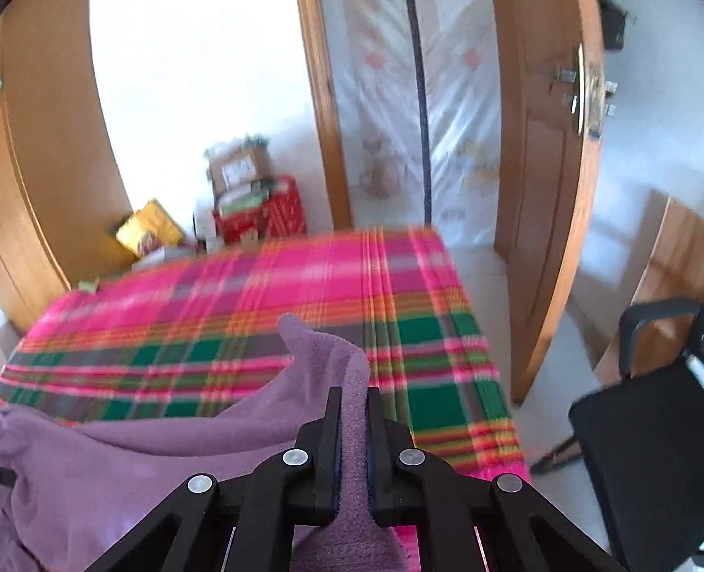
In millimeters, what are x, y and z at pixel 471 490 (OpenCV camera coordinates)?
(30, 51, 62)

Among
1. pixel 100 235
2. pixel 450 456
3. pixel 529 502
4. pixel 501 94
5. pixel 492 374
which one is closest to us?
pixel 529 502

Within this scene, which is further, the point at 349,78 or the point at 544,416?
the point at 349,78

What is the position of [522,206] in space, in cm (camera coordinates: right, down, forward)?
(66.4, -32.6, 106.3)

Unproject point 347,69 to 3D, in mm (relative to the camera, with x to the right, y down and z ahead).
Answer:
(-26, -972, 1143)

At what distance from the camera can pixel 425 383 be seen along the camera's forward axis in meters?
0.203

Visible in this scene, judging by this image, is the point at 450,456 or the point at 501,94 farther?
the point at 501,94

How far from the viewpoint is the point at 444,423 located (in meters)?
0.175

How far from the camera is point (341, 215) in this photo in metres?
1.293

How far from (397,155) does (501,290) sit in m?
0.803

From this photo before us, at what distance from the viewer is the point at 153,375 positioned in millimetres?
242

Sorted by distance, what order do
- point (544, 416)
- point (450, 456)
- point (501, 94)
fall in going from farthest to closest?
1. point (501, 94)
2. point (544, 416)
3. point (450, 456)

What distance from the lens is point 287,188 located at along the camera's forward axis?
1.066 m

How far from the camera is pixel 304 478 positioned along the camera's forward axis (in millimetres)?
70

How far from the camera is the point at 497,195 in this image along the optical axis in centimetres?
148.7

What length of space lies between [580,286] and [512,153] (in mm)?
658

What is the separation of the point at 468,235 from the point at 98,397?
170.7 centimetres

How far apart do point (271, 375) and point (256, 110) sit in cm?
111.9

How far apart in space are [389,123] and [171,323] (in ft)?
4.351

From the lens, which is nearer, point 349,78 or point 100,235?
point 100,235

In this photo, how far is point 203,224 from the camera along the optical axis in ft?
3.686

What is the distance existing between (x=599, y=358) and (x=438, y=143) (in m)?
1.187

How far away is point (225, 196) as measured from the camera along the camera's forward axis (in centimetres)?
105.6
